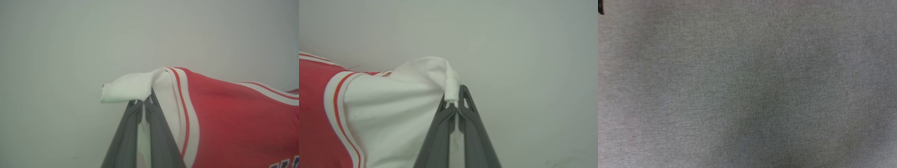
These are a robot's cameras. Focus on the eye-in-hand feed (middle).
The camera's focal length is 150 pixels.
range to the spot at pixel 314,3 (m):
0.235
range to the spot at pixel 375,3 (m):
0.236
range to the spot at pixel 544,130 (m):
0.320
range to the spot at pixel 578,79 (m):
0.273
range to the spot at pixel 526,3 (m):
0.237
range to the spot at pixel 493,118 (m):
0.309
